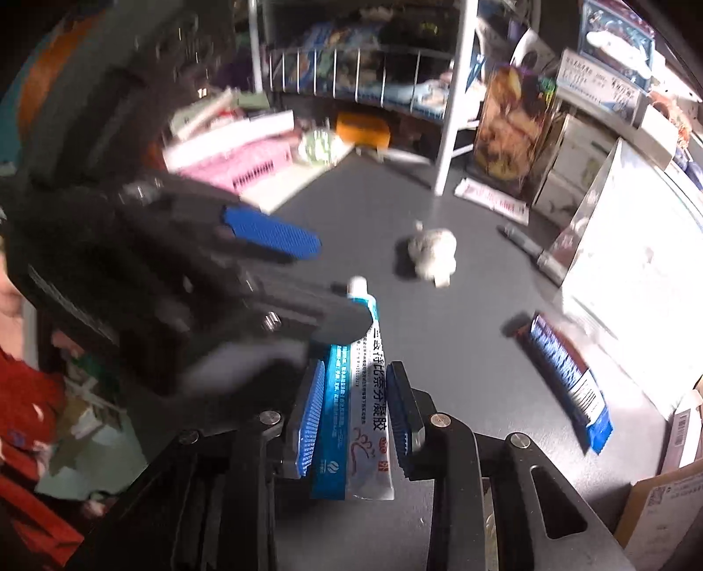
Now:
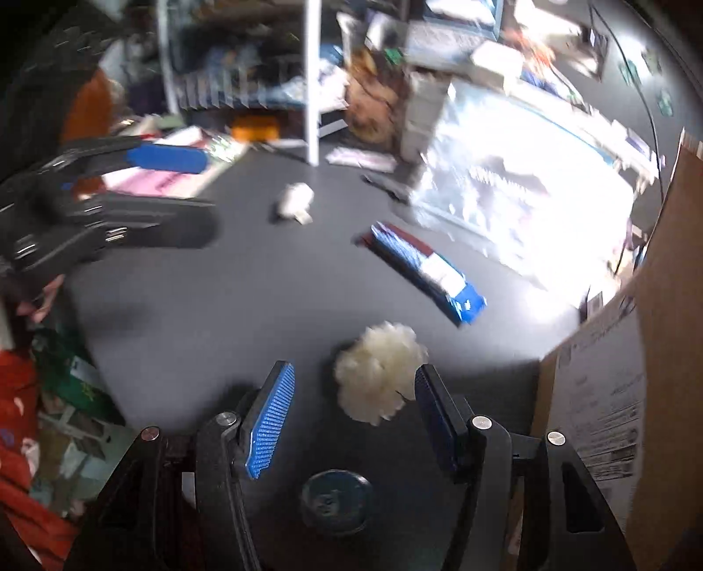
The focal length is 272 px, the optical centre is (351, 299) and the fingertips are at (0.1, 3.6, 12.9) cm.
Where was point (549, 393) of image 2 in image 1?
[632, 527]
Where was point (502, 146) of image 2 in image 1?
[654, 236]
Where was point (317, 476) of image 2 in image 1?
out of view
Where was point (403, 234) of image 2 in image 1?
[560, 338]
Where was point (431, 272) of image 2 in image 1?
[580, 394]
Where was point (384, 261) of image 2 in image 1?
[532, 365]
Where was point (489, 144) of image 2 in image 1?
[644, 232]
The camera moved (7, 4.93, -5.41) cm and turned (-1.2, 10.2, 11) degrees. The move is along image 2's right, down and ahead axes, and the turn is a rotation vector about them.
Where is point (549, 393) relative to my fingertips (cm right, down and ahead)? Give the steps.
Match in image 1: (632, 527)
Lens distortion: too large to triangulate
Estimated depth ≈ 13.4 cm
Right of the camera ≈ 12.9 cm
Down from the camera ≈ 6.1 cm
From the fingertips = (right, down, depth) - fingertips = (12.9, 6.1, 13.4) - (0.1, 3.6, 12.9) = (12.8, 2.5, 0.5) cm
Between the fingers? no
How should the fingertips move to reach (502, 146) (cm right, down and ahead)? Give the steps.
Match in image 1: (654, 236)
Lens distortion: too large to triangulate
Estimated depth ≈ 20.7 cm
Right of the camera ≈ 15.1 cm
Down from the camera ≈ -15.3 cm
From the fingertips = (right, down, depth) - fingertips = (15.1, -15.3, 20.7) - (0.1, 3.6, 12.9) = (15.0, -18.9, 7.8) cm
Between the fingers? no
